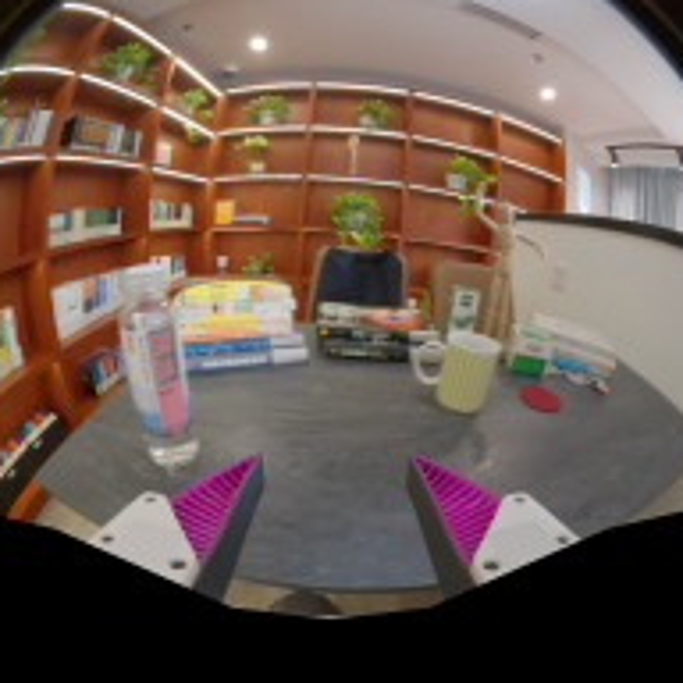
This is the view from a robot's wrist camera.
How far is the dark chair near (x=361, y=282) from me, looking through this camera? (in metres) 1.190
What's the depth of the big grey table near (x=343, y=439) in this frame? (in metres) 0.347
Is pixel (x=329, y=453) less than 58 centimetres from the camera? yes
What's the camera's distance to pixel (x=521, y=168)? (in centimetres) 215.9
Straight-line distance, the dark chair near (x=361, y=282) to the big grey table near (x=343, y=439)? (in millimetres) 912
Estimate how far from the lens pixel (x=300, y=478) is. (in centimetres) 28.1
